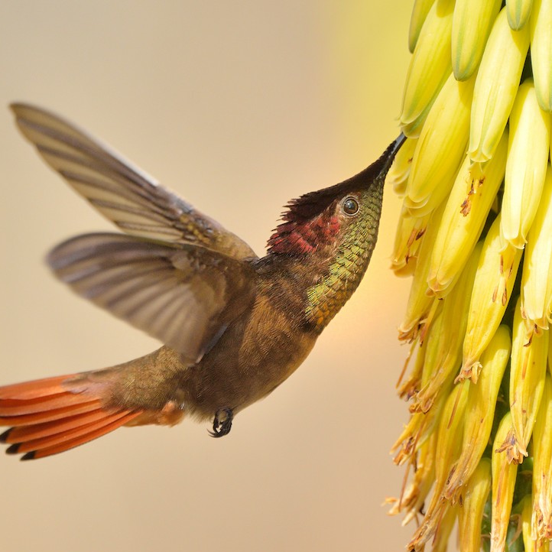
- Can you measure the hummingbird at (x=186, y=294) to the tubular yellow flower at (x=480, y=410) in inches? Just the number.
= 2.1
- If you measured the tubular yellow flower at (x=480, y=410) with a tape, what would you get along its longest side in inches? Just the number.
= 1.1
